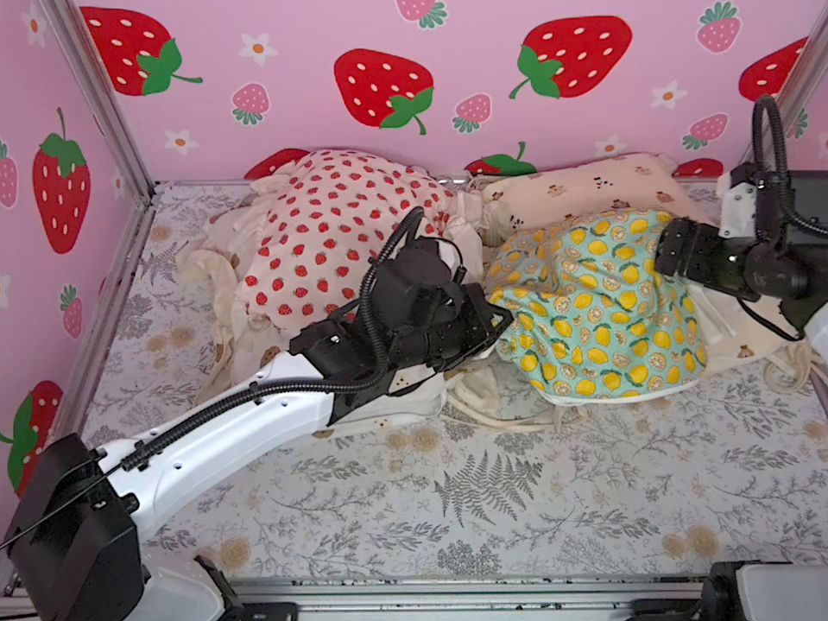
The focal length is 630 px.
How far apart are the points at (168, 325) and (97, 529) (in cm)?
67.2
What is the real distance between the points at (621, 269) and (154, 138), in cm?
87.6
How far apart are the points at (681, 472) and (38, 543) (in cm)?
79.2
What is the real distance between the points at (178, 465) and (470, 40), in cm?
82.0
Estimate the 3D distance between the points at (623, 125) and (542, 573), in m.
0.79
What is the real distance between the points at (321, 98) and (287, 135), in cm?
10.3
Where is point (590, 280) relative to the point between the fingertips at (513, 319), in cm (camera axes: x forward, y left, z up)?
1.0, -9.6, 4.6
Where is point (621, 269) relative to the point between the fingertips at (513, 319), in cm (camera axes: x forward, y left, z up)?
1.9, -13.5, 5.8
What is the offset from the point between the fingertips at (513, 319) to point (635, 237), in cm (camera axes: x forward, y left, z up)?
3.1, -15.6, 9.7
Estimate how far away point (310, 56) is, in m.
1.08
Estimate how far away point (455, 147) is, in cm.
122.3
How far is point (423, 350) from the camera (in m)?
0.64
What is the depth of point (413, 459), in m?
0.90
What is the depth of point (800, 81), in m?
1.07
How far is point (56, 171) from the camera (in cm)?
98.9
